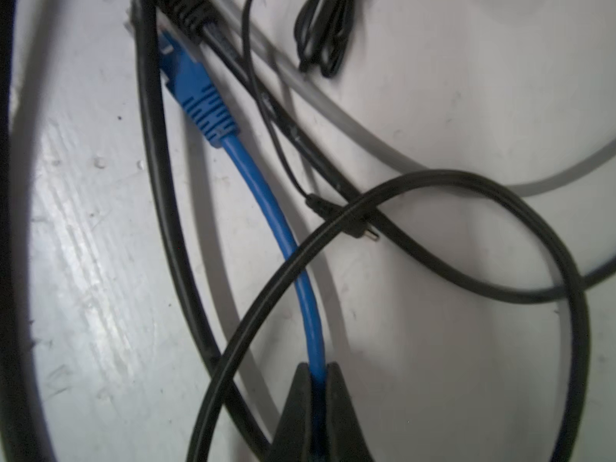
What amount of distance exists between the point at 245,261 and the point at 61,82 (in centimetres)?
7.8

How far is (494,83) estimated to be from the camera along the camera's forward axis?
4.57 inches

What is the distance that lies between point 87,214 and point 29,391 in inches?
2.23

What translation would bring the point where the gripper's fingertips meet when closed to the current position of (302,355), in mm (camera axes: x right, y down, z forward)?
(-5, -2, 11)

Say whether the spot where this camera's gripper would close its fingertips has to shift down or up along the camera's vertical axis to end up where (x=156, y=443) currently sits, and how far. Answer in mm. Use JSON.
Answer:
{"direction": "down", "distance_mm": 23}

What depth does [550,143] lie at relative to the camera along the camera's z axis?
0.125 m

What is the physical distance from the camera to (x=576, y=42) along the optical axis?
124mm

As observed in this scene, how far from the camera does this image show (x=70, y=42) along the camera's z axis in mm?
83

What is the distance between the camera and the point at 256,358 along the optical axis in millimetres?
103

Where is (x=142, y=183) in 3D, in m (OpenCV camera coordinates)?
(-0.056, -0.015, 0.090)

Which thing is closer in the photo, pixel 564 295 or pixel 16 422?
pixel 16 422

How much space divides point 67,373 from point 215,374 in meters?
0.051

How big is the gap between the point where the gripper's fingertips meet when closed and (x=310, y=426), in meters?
0.025

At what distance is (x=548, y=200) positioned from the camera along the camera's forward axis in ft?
0.418

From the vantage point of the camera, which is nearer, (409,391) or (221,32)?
(221,32)

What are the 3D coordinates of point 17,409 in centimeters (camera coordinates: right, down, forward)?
(-9.2, 5.3, 8.6)

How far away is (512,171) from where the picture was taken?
12.2 centimetres

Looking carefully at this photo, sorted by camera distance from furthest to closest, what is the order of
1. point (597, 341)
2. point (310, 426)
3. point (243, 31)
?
point (597, 341)
point (243, 31)
point (310, 426)

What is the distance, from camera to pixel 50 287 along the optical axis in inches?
3.43

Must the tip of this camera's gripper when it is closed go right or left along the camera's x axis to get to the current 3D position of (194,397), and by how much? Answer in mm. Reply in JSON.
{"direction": "left", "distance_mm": 45}

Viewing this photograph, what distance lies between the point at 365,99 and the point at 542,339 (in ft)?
0.485

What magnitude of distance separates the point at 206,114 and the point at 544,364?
19.6 cm

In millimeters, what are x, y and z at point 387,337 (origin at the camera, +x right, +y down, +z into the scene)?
(35, 44, 114)

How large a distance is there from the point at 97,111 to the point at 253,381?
0.104 meters

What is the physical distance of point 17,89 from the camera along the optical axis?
0.267ft

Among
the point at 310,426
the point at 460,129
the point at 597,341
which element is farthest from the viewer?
the point at 597,341

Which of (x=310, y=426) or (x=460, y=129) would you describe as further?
(x=460, y=129)
